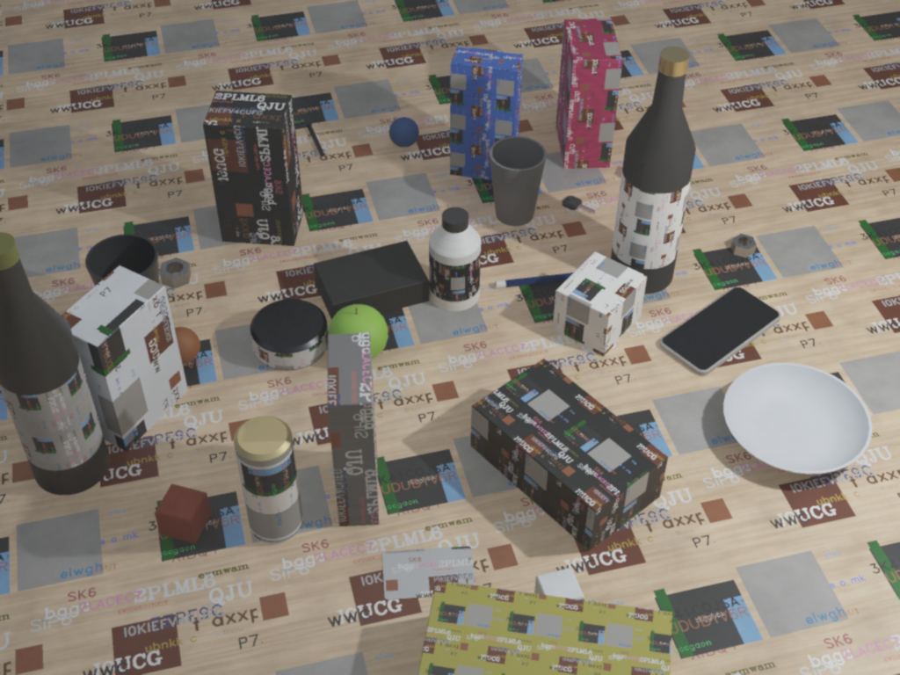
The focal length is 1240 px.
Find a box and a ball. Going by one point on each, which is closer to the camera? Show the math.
Box: pixel (598, 303), depth ~ 134.8 cm
Ball: pixel (403, 132), depth ~ 162.0 cm
Compare the depths: 134.8 < 162.0
Answer: box
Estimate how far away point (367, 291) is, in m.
1.404
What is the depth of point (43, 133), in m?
1.668
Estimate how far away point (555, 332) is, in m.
1.407
